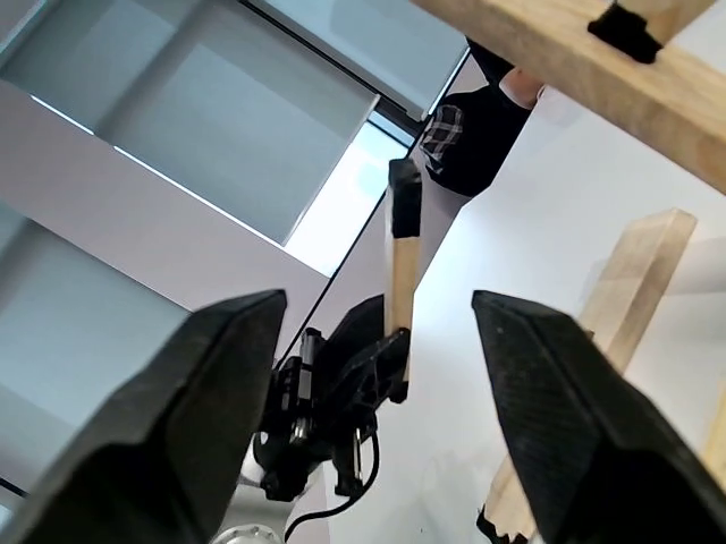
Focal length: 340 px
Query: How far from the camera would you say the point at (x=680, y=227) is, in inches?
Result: 8.6 inches.
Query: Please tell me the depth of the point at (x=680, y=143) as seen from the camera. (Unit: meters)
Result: 0.133 meters.
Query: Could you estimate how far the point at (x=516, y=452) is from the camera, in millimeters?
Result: 79 millimeters.
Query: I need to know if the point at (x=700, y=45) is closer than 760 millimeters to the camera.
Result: Yes.
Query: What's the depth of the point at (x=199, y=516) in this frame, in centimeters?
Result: 6.0 centimeters.
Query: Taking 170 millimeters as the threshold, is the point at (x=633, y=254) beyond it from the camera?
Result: Yes.
